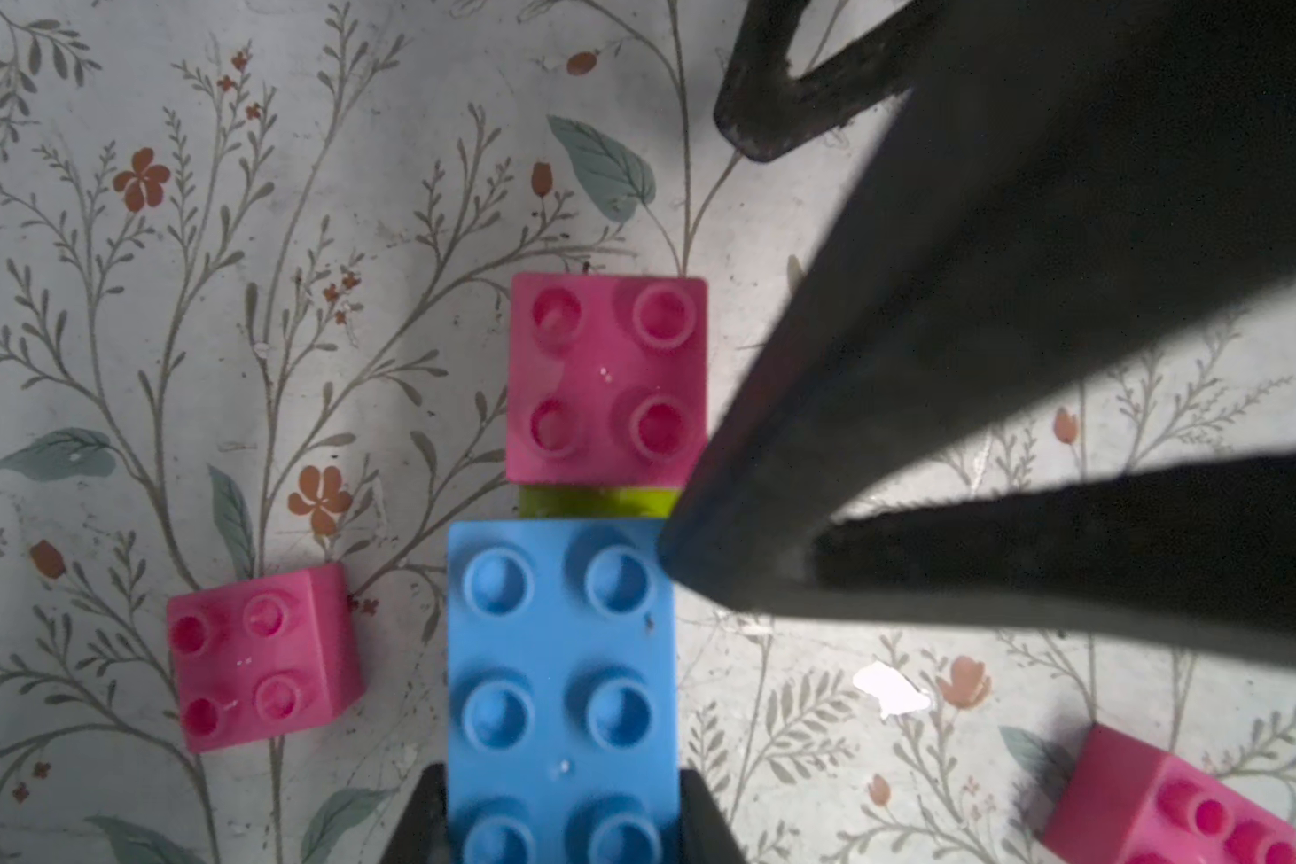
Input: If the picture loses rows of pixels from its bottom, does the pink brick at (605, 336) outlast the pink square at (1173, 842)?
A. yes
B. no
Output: A
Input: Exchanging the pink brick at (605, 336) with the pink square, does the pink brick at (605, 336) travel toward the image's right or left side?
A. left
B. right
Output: B
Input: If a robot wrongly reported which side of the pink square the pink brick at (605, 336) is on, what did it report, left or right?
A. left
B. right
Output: B
